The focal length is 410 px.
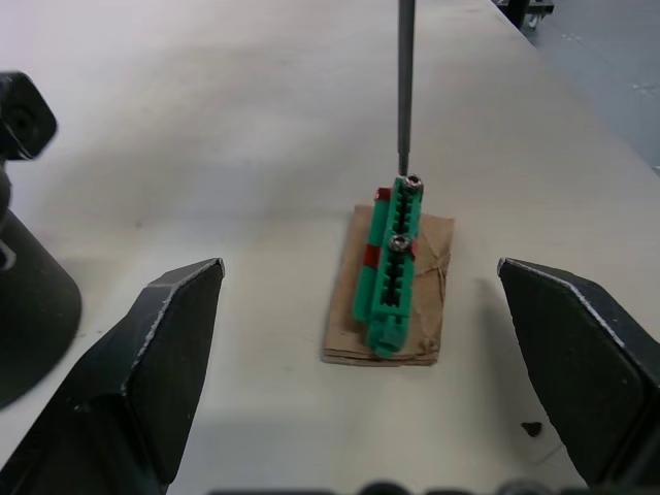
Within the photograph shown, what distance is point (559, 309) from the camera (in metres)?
0.075

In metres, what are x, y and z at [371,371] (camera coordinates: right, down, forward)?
(0.011, 0.029, 0.096)

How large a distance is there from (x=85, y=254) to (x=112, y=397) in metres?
0.080

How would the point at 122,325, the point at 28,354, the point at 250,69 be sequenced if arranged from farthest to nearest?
the point at 250,69 → the point at 28,354 → the point at 122,325

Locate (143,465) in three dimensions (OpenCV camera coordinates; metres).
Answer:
(-0.028, 0.034, 0.063)

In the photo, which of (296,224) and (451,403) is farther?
(296,224)

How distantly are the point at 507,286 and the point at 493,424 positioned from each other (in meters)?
0.032

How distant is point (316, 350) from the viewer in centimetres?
9.9

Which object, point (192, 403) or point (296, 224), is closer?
point (192, 403)

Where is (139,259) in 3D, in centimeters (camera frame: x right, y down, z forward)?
(-5.5, 0.3, 11.9)

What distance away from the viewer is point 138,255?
120mm

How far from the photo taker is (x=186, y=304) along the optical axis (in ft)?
0.250

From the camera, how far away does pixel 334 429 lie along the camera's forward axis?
0.087 metres

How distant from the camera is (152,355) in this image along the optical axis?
0.205ft

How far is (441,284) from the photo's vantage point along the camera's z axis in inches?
4.16

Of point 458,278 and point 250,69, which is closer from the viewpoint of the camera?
point 458,278

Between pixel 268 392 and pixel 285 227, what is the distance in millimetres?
50

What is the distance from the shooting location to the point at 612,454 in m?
0.063

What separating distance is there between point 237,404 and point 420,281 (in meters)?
0.054

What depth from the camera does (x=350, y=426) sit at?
8.7 cm

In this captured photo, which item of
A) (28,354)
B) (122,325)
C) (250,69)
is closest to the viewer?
(122,325)

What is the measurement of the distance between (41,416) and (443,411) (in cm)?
7.4

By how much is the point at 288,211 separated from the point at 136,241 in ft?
0.154
